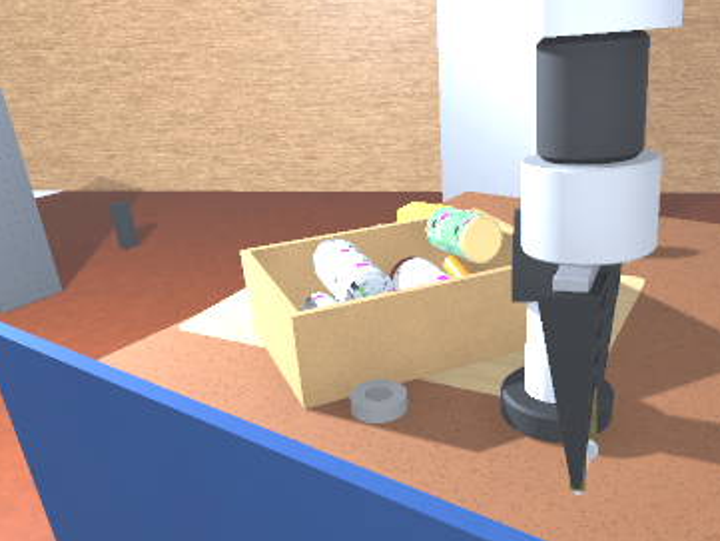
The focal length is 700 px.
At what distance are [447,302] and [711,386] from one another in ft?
1.092

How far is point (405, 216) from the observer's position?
4.718ft

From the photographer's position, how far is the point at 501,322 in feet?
2.907

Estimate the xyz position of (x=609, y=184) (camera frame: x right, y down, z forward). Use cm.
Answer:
(10.5, -3.6, 28.9)

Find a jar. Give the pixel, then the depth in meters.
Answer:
[350,272], 0.850 meters

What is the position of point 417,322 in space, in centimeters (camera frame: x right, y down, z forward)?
(7.0, 6.3, 84.0)

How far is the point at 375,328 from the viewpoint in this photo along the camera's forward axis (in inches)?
32.33

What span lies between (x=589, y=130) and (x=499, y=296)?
0.593m

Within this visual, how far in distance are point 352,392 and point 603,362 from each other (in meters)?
0.479

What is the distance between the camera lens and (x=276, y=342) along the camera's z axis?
0.898 m

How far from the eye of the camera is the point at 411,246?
1.092 m

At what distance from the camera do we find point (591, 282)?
293mm

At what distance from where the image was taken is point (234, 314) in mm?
1101

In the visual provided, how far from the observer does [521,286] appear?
674 mm

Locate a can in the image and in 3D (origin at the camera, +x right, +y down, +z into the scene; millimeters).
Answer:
[465,234], at (144, -49, 952)

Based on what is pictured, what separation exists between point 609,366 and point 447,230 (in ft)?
0.972
